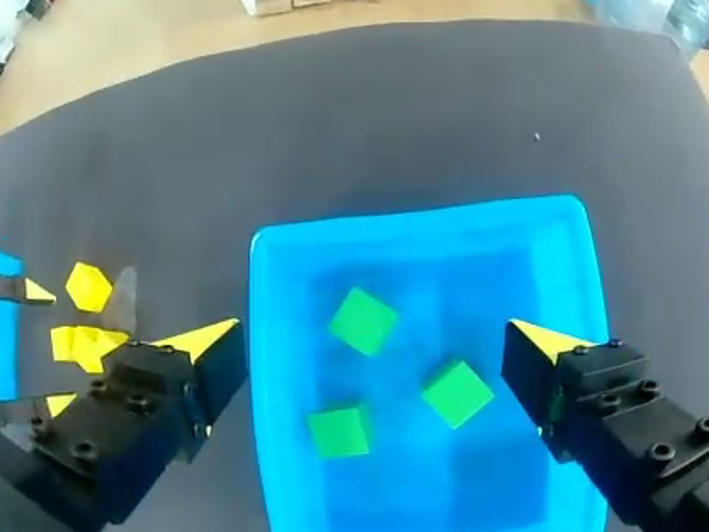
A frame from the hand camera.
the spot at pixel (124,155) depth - 12.0 inches
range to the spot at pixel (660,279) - 7.7 inches
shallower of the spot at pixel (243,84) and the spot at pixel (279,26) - the spot at pixel (243,84)
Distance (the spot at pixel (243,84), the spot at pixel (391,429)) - 12.0 inches
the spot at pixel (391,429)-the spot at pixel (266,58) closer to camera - the spot at pixel (391,429)
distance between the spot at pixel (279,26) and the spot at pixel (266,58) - 47.8 inches
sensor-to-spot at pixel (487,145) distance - 9.3 inches
